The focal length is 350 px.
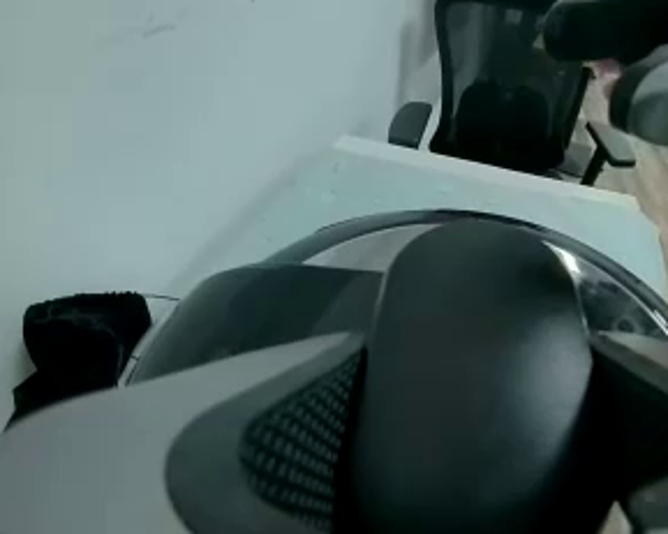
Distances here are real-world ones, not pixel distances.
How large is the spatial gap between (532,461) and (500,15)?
3.732ft

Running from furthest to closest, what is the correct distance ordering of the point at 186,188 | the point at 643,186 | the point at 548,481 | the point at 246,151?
the point at 643,186
the point at 246,151
the point at 186,188
the point at 548,481

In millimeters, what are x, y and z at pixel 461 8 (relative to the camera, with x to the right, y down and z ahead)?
(330, -773, 809)

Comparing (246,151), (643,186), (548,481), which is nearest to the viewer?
(548,481)

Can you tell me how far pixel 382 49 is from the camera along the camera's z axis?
87.7cm

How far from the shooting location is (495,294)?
0.100 meters

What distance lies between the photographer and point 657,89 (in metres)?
0.047

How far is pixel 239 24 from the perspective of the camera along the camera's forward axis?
46.1 cm

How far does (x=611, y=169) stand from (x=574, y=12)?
2.236 metres

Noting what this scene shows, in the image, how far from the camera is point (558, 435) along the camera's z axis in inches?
3.08

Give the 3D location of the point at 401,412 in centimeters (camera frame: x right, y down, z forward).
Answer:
(1.5, 3.8, 9.2)

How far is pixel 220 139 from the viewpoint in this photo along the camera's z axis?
0.527 m

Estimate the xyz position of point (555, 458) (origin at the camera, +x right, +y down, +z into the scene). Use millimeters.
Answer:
(50, 53, 76)

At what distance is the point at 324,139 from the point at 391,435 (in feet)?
2.521

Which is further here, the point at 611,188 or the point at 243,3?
the point at 611,188

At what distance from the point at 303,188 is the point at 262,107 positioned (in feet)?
0.509

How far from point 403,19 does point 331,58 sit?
0.449m

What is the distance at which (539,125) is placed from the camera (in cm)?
92.3

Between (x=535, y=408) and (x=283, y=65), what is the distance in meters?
0.647

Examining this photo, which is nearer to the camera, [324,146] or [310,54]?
[310,54]

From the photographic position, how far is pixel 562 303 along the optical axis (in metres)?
0.094

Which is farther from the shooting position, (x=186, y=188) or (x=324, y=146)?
(x=324, y=146)

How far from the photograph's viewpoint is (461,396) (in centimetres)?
8.9
